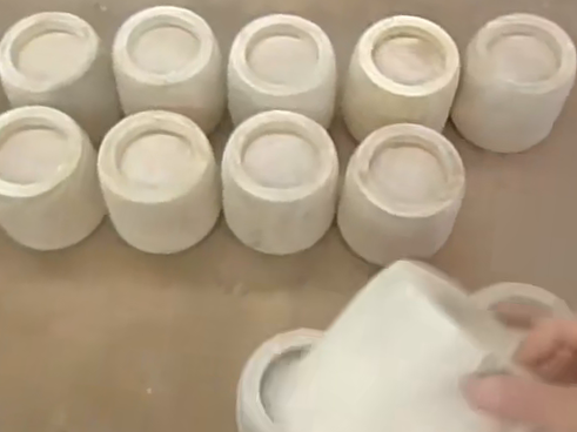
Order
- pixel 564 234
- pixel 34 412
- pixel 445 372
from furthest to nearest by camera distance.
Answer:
pixel 564 234 > pixel 34 412 > pixel 445 372

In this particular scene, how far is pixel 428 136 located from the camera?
0.829 meters

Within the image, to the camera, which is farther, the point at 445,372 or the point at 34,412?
the point at 34,412

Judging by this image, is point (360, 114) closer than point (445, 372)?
No

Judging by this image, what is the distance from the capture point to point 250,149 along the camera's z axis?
2.699ft

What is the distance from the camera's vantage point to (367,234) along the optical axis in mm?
834

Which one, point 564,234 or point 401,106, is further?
point 564,234

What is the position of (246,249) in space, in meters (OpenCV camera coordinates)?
(-0.051, 0.040, 0.892)

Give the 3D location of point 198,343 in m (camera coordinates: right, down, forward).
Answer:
(-0.102, 0.144, 0.838)

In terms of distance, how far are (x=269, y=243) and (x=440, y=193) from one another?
0.654 feet

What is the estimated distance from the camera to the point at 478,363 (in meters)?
0.408

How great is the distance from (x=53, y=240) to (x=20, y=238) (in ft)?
0.127

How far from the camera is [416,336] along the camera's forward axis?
42.0 cm

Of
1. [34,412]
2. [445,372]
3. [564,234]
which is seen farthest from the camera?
[564,234]

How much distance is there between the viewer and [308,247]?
863 millimetres

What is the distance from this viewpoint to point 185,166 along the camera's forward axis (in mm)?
819

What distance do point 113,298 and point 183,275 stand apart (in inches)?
3.35

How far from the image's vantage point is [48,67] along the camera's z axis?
0.868 m

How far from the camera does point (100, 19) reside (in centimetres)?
104.5

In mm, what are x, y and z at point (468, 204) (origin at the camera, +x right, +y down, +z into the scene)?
(231, -14, 961)

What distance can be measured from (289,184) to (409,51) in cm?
21.9

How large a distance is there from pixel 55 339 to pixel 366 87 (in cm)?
45.6

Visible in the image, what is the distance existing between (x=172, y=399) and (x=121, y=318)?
11.0cm
